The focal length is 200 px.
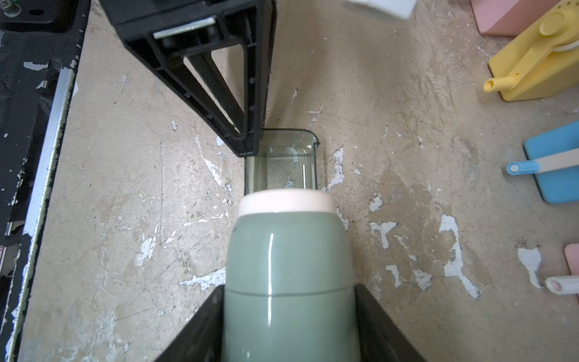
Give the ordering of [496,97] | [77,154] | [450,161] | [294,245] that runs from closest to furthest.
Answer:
[294,245]
[77,154]
[450,161]
[496,97]

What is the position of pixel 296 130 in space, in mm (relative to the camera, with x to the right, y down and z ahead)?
(8, -40, 176)

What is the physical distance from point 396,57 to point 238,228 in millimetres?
223

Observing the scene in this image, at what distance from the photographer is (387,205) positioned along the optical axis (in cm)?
17.0

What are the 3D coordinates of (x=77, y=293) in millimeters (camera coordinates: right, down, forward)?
(-144, 72, 139)

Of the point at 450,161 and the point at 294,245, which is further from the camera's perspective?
the point at 450,161

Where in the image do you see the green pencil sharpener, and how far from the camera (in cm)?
(289,250), 7.3 cm

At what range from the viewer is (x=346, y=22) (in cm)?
21.1

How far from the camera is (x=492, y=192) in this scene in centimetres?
18.0

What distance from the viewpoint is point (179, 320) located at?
0.458 feet

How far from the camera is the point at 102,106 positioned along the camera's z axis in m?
0.170

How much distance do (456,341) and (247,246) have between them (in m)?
0.180

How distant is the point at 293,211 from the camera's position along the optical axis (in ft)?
0.263

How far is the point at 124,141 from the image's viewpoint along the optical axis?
16.5cm

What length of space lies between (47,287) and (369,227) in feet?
0.765

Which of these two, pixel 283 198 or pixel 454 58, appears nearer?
pixel 283 198

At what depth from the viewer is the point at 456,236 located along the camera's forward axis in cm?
16.8

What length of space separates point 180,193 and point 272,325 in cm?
12.7
